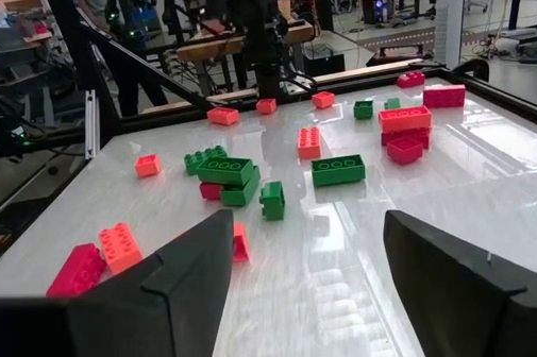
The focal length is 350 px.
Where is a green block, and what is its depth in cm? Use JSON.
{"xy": [340, 170], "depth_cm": 42.3}
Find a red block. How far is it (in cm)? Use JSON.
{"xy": [441, 96], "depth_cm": 58.8}
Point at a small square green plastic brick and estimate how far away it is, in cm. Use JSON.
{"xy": [364, 105], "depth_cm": 61.4}
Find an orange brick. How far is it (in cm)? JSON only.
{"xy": [118, 241], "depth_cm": 36.5}
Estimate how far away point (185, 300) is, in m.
0.065
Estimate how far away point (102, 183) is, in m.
0.552
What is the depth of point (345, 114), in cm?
64.2
